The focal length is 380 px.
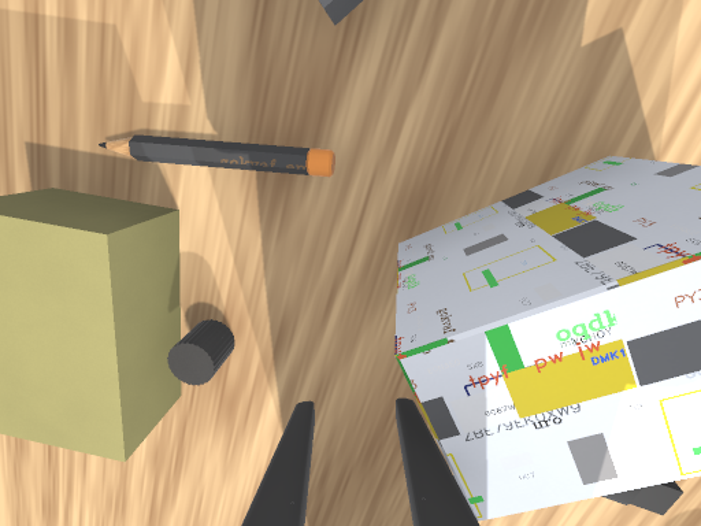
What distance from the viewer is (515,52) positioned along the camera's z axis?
0.126 metres

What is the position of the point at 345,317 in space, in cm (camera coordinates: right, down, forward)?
(-0.2, 2.4, 16.6)

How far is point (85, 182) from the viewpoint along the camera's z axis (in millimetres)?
161

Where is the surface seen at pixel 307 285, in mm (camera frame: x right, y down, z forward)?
(-19, 10, 164)

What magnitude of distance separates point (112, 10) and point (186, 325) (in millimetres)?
128

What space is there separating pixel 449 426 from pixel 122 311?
118 mm

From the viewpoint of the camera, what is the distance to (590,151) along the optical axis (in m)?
0.133

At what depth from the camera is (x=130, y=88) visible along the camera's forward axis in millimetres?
146

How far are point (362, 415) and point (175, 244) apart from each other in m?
0.116

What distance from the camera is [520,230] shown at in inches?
4.15

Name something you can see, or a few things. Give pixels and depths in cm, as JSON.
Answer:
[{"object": "pencil", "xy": [226, 155], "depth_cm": 14.0}, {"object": "box", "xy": [560, 336], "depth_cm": 6.9}, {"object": "cap", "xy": [201, 352], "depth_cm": 15.6}, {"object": "block", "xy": [86, 319], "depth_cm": 13.3}]

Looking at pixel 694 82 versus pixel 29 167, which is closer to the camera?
pixel 694 82

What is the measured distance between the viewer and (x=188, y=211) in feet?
0.523

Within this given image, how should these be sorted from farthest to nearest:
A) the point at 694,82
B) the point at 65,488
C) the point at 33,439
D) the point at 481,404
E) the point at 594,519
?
the point at 65,488
the point at 594,519
the point at 33,439
the point at 694,82
the point at 481,404

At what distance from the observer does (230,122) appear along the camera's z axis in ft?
0.477

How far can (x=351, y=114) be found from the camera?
0.139 metres

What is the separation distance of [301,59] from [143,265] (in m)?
0.095

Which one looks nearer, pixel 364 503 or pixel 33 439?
pixel 33 439
